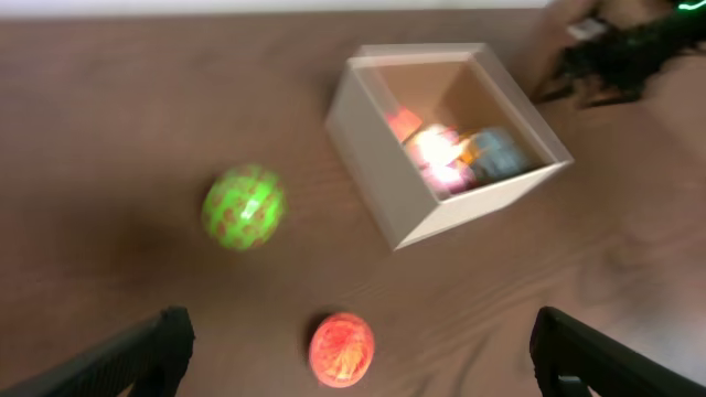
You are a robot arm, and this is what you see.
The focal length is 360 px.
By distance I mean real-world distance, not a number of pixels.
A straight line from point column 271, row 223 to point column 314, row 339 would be 104 mm long.
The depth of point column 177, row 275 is 309 mm.
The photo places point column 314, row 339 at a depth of 297 mm.
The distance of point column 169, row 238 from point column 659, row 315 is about 595 mm.
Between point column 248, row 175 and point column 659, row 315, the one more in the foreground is point column 248, row 175.
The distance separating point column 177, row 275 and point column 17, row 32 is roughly 330 mm.
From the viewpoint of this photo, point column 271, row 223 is 310 mm away.
